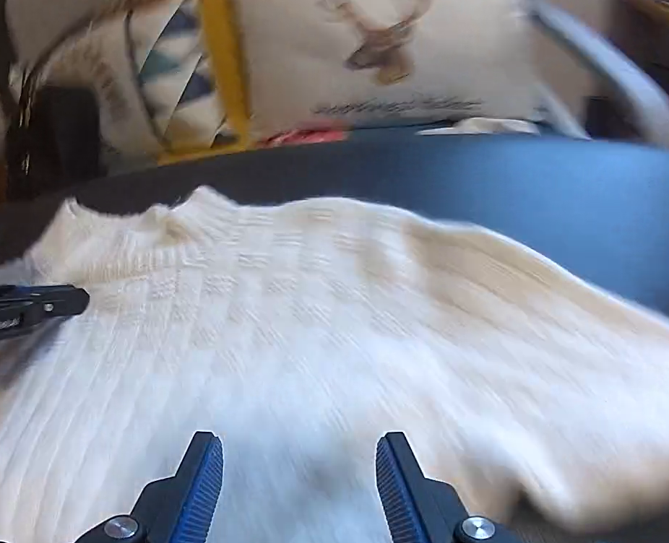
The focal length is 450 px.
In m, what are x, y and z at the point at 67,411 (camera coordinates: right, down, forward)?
(-0.162, 0.083, 0.227)

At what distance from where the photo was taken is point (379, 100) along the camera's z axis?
66.7 cm

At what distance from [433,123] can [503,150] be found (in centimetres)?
34.7

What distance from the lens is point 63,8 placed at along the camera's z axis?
0.71 meters

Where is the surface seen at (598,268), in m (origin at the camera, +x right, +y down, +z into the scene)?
(0.175, -0.006, 0.259)

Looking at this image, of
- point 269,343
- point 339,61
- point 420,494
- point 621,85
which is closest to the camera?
point 420,494

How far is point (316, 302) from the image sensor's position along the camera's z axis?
260 mm

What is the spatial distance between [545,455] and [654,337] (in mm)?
104

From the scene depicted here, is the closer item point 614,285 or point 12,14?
point 614,285

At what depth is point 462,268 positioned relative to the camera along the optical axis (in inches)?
9.98

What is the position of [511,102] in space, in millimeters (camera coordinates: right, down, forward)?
(291, -279, 654)

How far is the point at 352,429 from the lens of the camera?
0.20m

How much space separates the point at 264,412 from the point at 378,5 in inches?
24.89

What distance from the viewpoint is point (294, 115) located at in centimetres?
70.2

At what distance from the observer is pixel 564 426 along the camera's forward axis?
188mm

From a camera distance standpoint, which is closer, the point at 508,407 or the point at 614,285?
the point at 508,407

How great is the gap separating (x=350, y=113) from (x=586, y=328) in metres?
0.56

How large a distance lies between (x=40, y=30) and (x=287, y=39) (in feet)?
2.03

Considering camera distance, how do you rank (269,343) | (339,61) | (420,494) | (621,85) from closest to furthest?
(420,494) → (269,343) → (621,85) → (339,61)

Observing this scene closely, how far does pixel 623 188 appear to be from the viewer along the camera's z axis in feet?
1.02

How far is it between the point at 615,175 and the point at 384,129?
433 millimetres

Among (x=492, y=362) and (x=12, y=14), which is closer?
(x=492, y=362)

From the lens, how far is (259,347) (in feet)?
0.81
